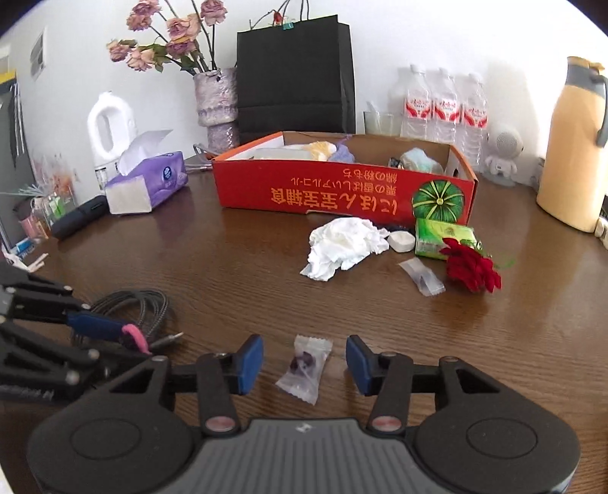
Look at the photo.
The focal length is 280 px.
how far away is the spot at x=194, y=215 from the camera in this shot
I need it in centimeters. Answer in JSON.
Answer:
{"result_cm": 37}
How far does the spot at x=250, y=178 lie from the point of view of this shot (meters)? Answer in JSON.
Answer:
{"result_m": 0.33}
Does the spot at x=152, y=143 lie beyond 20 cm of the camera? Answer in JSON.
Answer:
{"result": true}
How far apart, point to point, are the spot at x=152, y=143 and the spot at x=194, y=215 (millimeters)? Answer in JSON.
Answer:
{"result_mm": 196}
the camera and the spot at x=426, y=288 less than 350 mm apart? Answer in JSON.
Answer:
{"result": true}
